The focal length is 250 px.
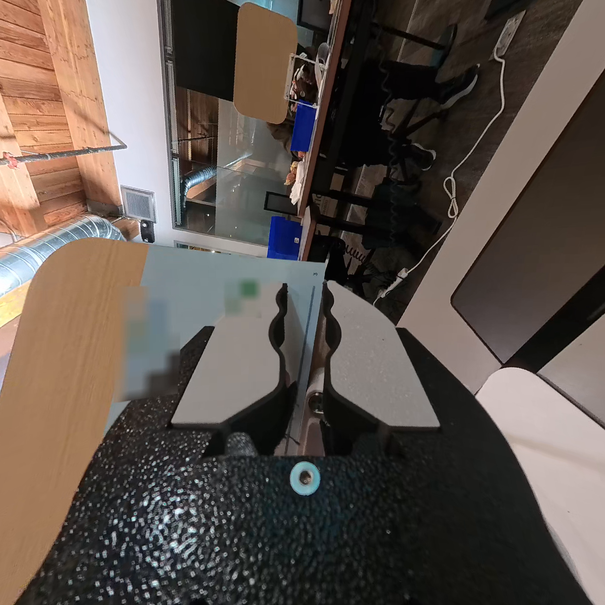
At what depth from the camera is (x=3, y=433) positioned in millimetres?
173

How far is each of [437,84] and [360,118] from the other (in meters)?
0.621

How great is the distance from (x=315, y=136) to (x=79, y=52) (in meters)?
3.173

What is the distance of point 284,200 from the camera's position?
2337 millimetres

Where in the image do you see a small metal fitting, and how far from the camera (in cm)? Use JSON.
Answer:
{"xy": [316, 397], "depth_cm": 13.4}

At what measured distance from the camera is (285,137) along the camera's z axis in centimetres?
181.4

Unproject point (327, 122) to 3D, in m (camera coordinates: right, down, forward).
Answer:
(0.122, -0.867, 1.222)

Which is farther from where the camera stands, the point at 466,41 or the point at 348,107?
the point at 466,41

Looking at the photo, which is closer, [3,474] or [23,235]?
[3,474]

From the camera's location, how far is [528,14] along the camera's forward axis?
1.131 m

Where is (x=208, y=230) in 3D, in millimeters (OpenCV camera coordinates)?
(-1384, -1054, 3734)

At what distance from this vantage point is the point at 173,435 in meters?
0.060

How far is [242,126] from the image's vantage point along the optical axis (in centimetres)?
297.7

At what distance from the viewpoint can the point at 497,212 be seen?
24.4cm

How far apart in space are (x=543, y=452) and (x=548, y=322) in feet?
0.292

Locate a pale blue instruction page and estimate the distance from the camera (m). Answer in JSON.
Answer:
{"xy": [196, 278], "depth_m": 0.166}

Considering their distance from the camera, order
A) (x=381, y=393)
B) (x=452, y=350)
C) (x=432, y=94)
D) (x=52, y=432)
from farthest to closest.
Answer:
1. (x=432, y=94)
2. (x=452, y=350)
3. (x=52, y=432)
4. (x=381, y=393)

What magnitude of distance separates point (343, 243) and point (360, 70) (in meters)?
1.148

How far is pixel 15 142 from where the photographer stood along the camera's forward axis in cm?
198.5
